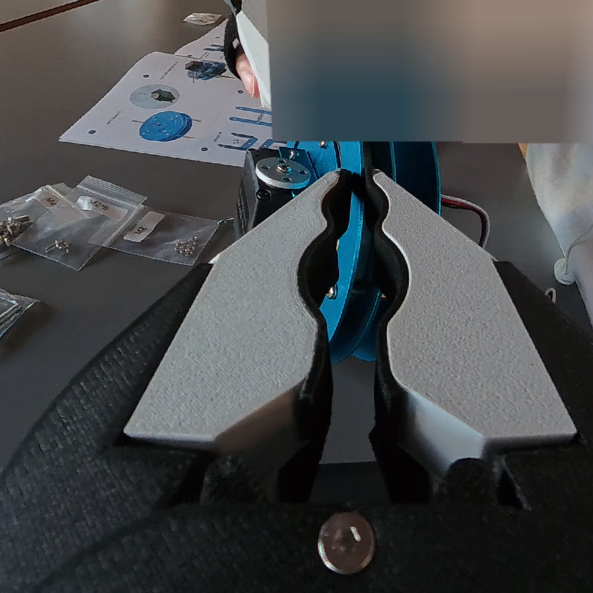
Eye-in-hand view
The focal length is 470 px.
Please tell me the depth of the spot at pixel (279, 380) as seen from the camera. roughly 0.08m
The black servo block at (253, 199) — depth? roughly 0.18m
Need the farther of the spot at pixel (318, 224) and the printed sheet at (165, 111) from the camera. the printed sheet at (165, 111)
Give the depth of the spot at pixel (299, 206) relative to the camera. roughly 0.11m
Which has the larger depth value, the spot at pixel (125, 547) or the spot at pixel (543, 258)? the spot at pixel (543, 258)
Let me know whether the spot at pixel (80, 311) is farther from the camera than 0.2m. (Y/N) Y
So how far away from us is the spot at pixel (293, 223) in this picture? roughly 0.11m
how far is it the spot at pixel (279, 380) to the black servo block at (253, 199) roughly 0.12m
